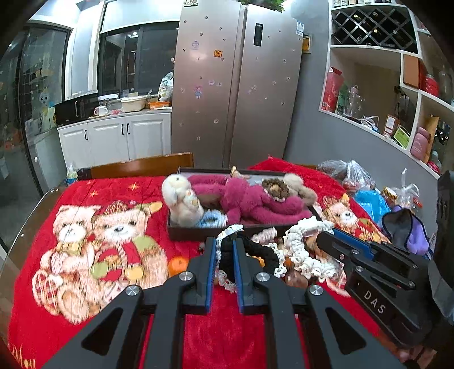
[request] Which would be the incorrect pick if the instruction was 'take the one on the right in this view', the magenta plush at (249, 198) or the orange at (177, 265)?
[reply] the orange
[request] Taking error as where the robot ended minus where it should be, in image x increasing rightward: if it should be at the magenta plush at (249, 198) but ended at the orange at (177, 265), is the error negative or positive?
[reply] negative
